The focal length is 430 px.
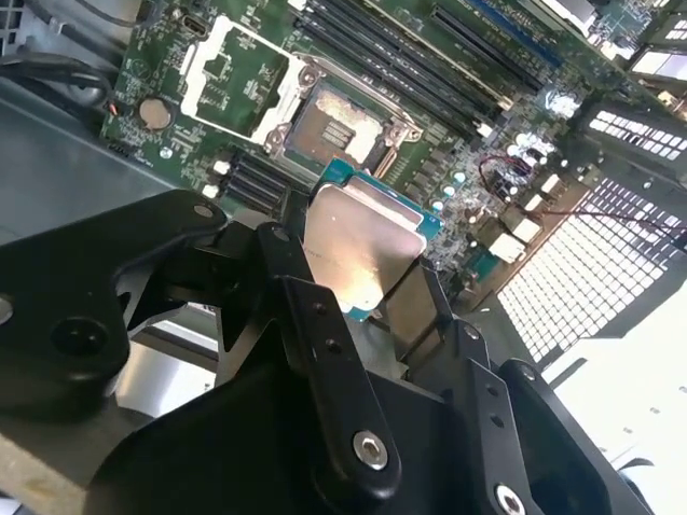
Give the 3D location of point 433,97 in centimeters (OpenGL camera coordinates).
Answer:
(6.0, 10.8, -28.6)

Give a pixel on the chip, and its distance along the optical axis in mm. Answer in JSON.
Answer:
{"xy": [363, 252], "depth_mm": 145}

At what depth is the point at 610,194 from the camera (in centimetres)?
27.2

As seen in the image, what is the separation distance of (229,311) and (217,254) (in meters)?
0.014

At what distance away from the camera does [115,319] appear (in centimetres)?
6.6

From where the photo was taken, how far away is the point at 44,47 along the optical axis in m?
0.284

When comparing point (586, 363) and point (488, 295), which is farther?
point (488, 295)

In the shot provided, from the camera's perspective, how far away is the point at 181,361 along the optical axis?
0.207 meters

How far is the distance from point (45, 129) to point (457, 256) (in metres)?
0.314

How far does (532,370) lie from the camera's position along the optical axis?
4.47 inches

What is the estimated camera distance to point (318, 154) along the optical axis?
0.306 meters

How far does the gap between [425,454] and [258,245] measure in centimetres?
5.9

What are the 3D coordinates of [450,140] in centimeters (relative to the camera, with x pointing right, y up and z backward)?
(7.6, 8.4, -30.4)

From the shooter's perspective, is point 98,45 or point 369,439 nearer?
point 369,439

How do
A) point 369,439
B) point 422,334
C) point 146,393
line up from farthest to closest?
point 146,393 → point 422,334 → point 369,439

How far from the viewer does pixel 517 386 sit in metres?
0.107

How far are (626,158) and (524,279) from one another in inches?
3.98

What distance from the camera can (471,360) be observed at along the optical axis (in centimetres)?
9.8
